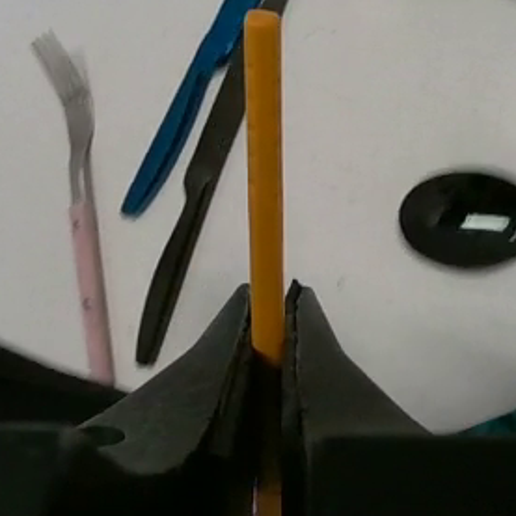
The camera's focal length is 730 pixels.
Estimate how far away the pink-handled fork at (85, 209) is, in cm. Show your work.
Physical span ≈ 20.2 cm
Edges: (55, 36), (113, 361)
Apparent span = √((113 - 55)² + (361 - 36)²) = 330 px
Distance from the camera = focal length × physical span / apparent span = 730 × 20.2 / 330 = 44.7 cm
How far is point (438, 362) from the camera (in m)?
0.298
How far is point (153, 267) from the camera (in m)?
0.396
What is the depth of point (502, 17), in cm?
28.5
